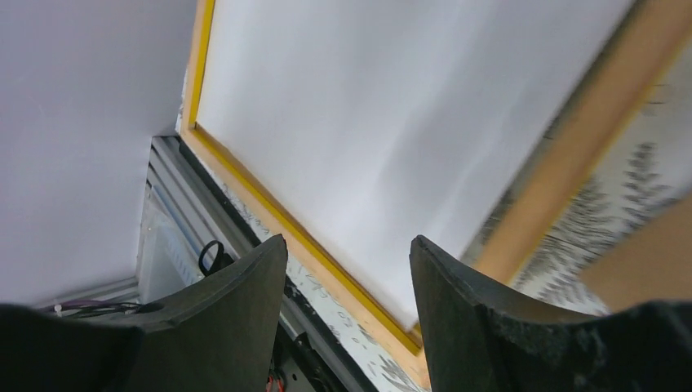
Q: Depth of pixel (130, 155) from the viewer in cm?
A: 46.9cm
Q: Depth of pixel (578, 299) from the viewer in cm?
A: 16.4cm
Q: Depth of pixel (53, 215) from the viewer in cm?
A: 45.1cm
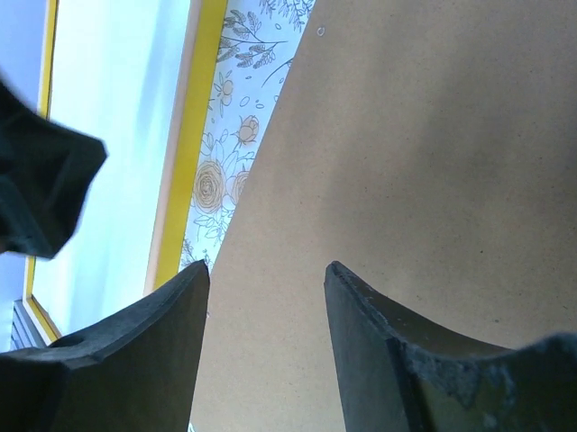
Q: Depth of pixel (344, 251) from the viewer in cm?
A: 20.6cm
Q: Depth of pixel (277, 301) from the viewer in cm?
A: 23.7cm
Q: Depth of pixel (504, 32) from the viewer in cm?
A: 15.7cm
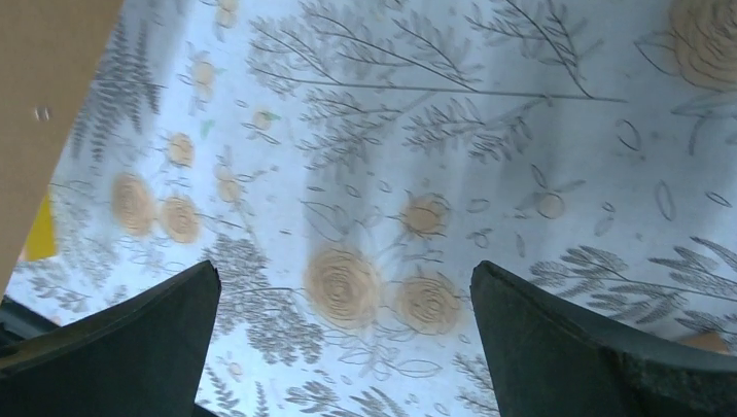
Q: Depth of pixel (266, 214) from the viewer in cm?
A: 22.0cm
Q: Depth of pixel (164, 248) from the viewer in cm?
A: 25.5cm
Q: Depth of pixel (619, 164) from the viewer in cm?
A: 15.4cm
